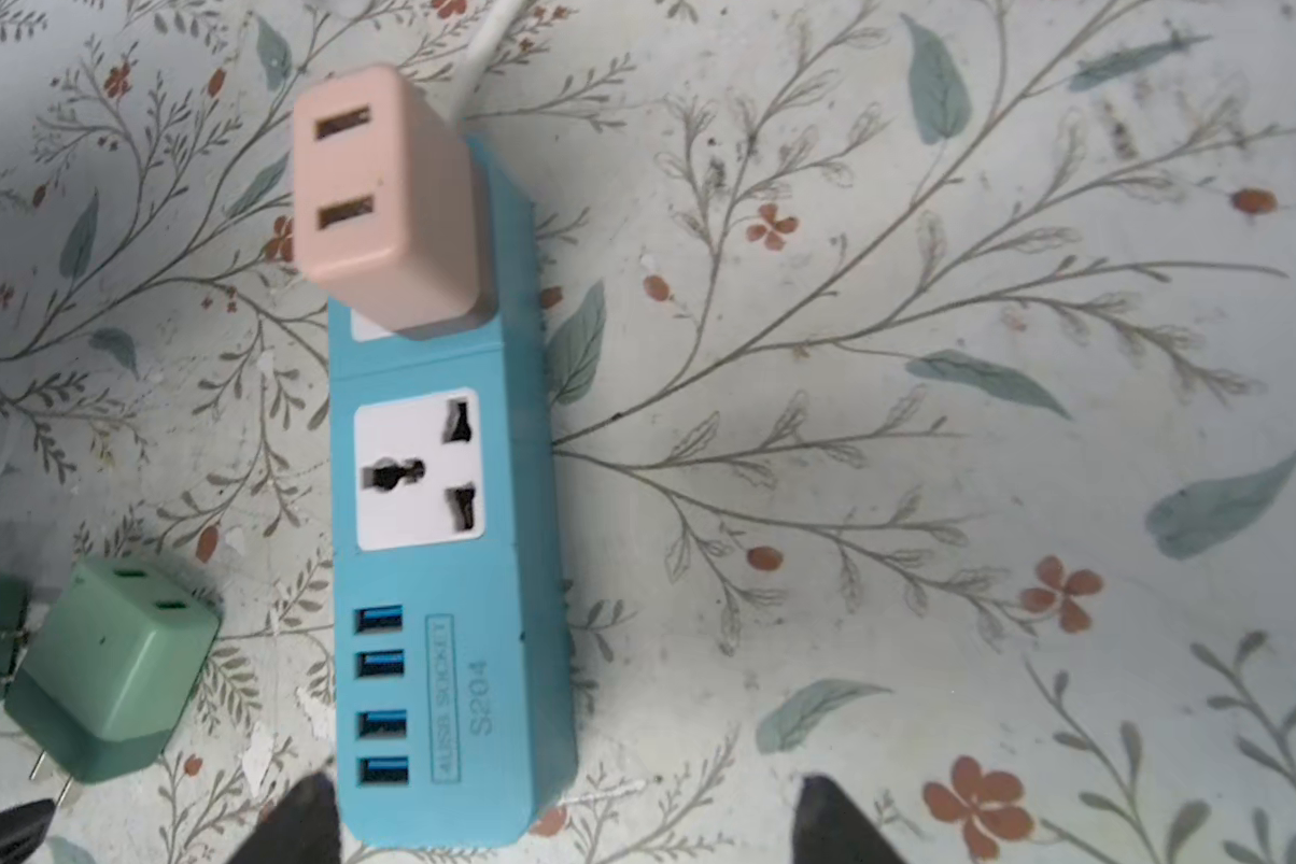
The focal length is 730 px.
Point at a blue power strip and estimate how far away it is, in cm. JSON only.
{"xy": [456, 698], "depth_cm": 16.3}
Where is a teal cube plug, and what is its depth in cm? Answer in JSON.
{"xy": [120, 649], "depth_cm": 19.6}
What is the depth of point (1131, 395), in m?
0.159
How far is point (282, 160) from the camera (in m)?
0.243
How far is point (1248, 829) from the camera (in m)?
0.141
